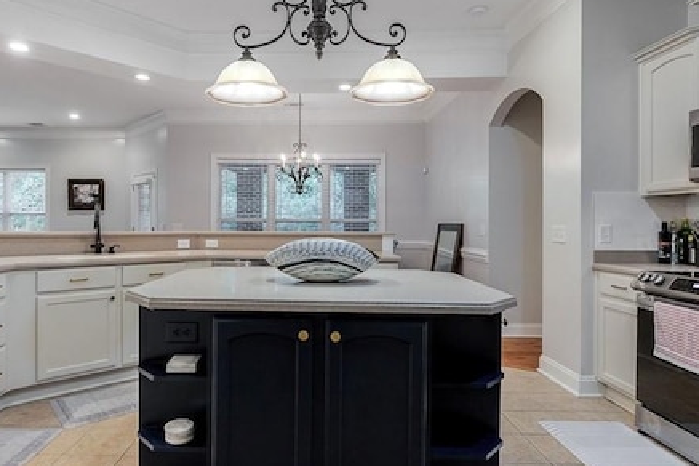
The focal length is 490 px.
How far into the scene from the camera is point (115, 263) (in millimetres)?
3414

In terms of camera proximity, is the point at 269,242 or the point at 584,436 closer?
the point at 584,436

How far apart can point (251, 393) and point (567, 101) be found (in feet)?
10.2

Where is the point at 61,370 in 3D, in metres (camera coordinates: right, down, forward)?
(-1.99, 0.95, 3.13)

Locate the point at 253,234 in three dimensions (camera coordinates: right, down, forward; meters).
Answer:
(-0.94, 0.02, 4.62)

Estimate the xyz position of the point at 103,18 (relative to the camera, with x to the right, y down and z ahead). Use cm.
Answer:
(-207, -180, 388)

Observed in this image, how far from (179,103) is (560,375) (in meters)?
5.40

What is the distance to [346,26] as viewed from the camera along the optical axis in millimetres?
4384

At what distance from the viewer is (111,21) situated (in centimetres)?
393

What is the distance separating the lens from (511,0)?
13.3 feet

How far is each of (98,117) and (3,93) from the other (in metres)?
1.47

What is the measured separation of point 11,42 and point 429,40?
11.4ft

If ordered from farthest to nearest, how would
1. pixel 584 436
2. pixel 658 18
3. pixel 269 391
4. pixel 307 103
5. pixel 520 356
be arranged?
pixel 307 103
pixel 520 356
pixel 658 18
pixel 584 436
pixel 269 391

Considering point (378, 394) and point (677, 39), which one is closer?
point (378, 394)

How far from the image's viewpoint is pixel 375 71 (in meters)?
2.18

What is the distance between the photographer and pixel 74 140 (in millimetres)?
7860

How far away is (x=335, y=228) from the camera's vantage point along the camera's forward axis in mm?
7497

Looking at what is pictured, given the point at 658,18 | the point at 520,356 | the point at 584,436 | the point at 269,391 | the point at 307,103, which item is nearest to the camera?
the point at 269,391

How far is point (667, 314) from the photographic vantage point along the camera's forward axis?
8.66ft

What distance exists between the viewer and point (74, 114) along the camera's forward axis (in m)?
6.76

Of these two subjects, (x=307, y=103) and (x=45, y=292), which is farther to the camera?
(x=307, y=103)

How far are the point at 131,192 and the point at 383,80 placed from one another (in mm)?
6805

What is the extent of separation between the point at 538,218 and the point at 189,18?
397 centimetres
